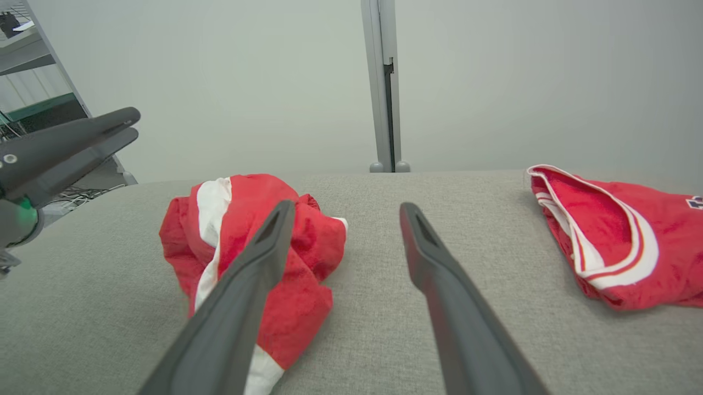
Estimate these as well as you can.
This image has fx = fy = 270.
Between the spot at pixel [432, 51] and the spot at pixel [190, 84], the one closer to the camera is the spot at pixel [432, 51].
From the viewpoint of this photo, the spot at pixel [581, 35] is 19.3 in away.
The camera depth at the spot at pixel [559, 366] is 6.8 in.
The spot at pixel [171, 236] has a depth from the camera of 9.9 in.
When the spot at pixel [321, 281] and the spot at pixel [469, 233] are compared by camera distance, the farther is the spot at pixel [469, 233].
